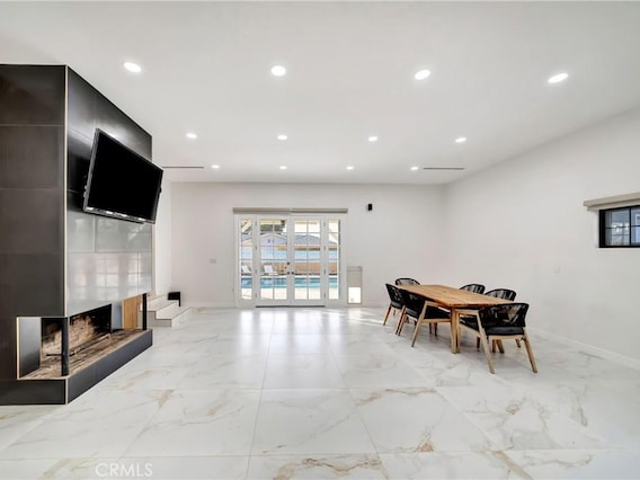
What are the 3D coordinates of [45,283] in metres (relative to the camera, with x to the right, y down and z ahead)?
(-2.43, 0.38, 2.41)

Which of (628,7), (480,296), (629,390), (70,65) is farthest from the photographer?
(480,296)

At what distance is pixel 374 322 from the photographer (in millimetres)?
5650

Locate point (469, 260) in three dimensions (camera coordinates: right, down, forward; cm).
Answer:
(333, 47, 661)

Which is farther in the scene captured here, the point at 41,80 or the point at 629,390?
the point at 629,390

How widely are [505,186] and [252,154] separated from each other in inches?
184

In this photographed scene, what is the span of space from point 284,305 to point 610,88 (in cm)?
640

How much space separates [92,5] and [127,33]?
0.25m

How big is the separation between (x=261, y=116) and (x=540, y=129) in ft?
12.3

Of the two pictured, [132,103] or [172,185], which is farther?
[172,185]

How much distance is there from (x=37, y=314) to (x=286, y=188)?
5.34 metres

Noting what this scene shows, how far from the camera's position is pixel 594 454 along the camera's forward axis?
6.78ft

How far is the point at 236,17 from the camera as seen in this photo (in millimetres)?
1983

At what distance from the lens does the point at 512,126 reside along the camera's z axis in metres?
3.96

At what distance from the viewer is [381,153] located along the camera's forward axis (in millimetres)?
4974

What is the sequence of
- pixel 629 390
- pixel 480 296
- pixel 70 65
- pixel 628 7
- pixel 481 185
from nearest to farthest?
pixel 628 7
pixel 70 65
pixel 629 390
pixel 480 296
pixel 481 185

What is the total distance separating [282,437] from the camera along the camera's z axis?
2.13 metres

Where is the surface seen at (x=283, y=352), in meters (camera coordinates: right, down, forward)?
(-0.52, 1.55, 3.93)

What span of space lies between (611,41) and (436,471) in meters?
3.43

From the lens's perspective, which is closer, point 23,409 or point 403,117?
point 23,409

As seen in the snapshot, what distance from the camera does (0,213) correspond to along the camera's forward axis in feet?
7.84

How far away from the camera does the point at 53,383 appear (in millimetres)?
2464

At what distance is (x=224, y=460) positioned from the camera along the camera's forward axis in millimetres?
1879
